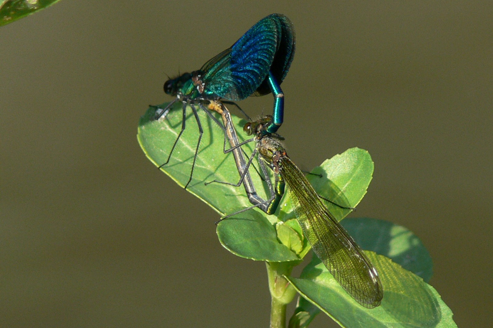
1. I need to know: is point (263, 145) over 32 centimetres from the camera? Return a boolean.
False
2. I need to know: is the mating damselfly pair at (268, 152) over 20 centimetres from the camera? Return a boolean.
False
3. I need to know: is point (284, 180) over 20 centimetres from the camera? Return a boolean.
False
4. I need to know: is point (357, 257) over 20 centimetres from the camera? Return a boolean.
False
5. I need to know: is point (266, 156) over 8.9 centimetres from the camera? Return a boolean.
True
